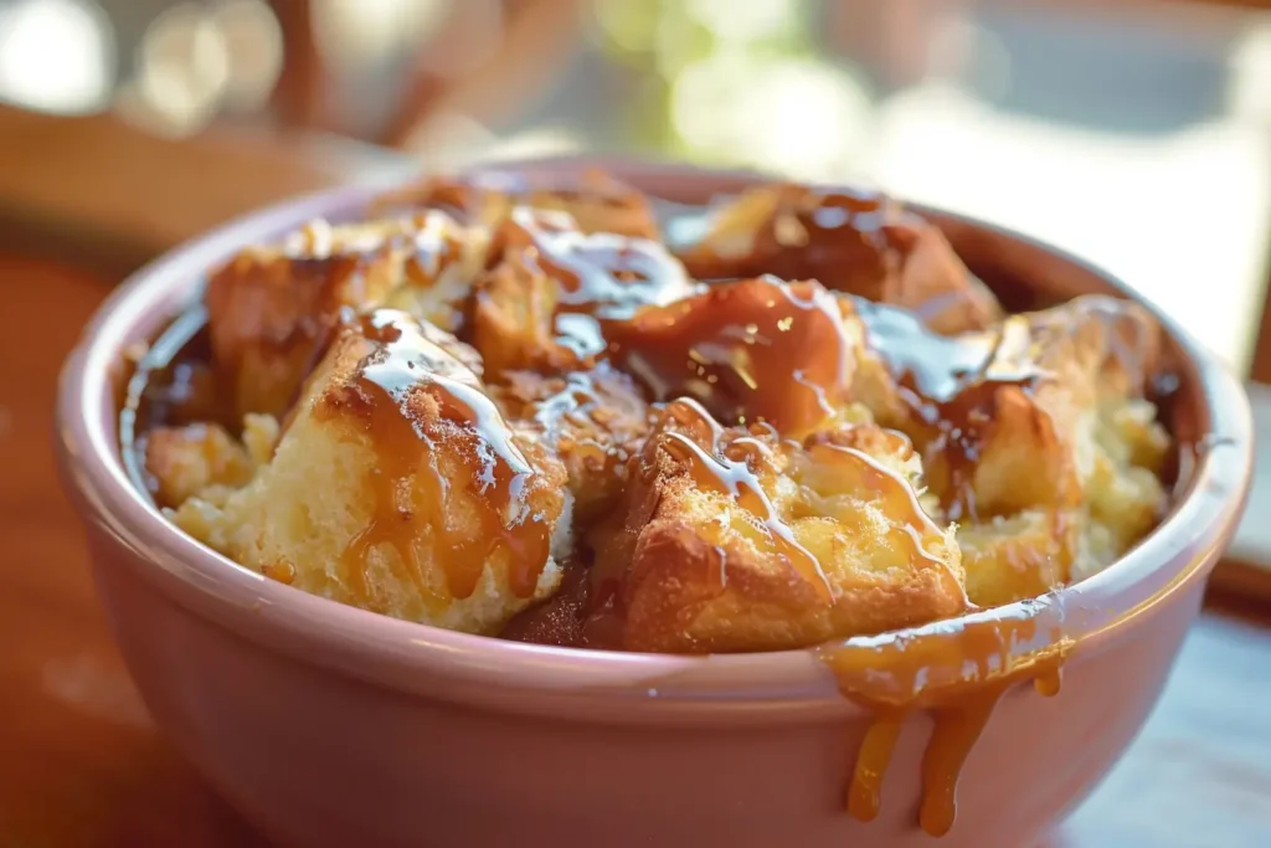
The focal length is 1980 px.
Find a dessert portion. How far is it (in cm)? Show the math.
Pixel: (655, 420)
Opposite edges: (160, 405), (1167, 442)
Span in pixels = √((1167 - 160)² + (442 - 405)²) = 1008 px
Real span ≈ 13.4 cm
Depth = focal length · real span / span in pixels = 1980 · 13.4 / 1008 = 26.3 cm
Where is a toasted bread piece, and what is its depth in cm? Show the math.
Pixel: (400, 489)
Opposite edges: (186, 500), (567, 528)
Span in pixels = √((567 - 186)² + (528 - 500)²) = 382 px
Real span ≈ 4.7 cm
Depth = focal length · real span / span in pixels = 1980 · 4.7 / 382 = 24.4 cm
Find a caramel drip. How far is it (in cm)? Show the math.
Pixel: (427, 432)
Opposite edges: (381, 311), (476, 587)
Span in pixels = √((476 - 381)² + (587 - 311)²) = 292 px
Real span ≈ 3.6 cm
Depth = focal length · real span / span in pixels = 1980 · 3.6 / 292 = 24.4 cm
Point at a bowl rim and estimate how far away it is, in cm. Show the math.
Pixel: (554, 664)
Opposite edges: (65, 477), (1221, 548)
Span in pixels = √((1221 - 65)² + (548 - 477)²) = 1158 px
Real span ≈ 13.7 cm
Depth = focal length · real span / span in pixels = 1980 · 13.7 / 1158 = 23.4 cm
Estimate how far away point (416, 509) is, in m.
0.24
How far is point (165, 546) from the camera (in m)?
0.24
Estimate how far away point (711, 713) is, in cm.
21.5
